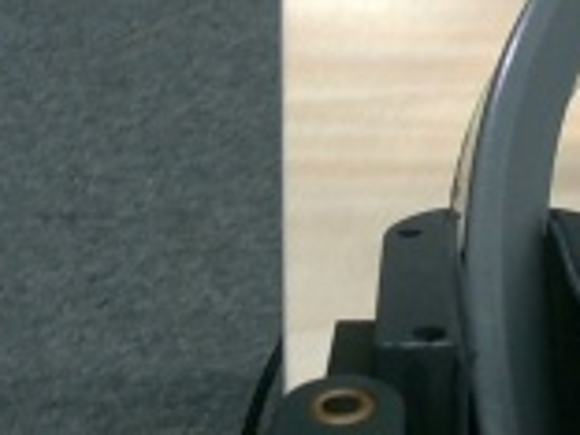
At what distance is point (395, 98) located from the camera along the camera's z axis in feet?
0.800

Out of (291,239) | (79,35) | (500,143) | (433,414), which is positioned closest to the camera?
(433,414)

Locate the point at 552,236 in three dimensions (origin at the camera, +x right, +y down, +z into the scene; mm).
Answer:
(32, 2, 93)

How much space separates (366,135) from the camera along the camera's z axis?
237mm

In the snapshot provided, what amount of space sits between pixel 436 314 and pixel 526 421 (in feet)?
0.051

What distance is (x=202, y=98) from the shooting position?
3.344ft

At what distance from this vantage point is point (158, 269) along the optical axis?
35.95 inches

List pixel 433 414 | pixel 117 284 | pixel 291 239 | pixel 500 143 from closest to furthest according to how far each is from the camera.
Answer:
pixel 433 414 < pixel 500 143 < pixel 291 239 < pixel 117 284

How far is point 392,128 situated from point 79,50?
87.8cm

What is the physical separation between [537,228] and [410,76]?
16.0 cm

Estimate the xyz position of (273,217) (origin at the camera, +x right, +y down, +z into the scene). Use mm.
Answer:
(-15, 0, 943)

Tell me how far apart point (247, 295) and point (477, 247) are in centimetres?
81.3

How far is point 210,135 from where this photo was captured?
99.5cm

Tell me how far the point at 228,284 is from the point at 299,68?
0.670 metres

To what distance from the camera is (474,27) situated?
10.17 inches

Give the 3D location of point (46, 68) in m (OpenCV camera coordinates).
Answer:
(-0.284, -0.178, 1.037)

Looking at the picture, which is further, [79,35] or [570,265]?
[79,35]

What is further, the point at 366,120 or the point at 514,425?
the point at 366,120

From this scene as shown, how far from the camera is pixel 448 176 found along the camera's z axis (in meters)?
0.231

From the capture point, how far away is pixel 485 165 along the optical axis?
3.82 inches

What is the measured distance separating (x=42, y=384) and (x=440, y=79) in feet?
2.304

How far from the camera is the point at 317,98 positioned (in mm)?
243

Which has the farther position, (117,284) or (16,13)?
(16,13)
